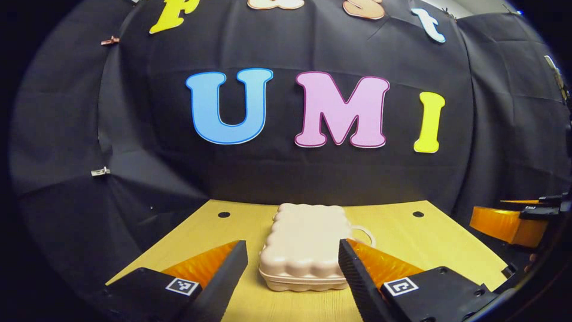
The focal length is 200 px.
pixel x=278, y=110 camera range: 62.9 cm
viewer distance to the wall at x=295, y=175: 73.4 cm
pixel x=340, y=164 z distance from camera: 70.1 cm
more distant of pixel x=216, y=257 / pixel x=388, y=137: Pixel x=388, y=137
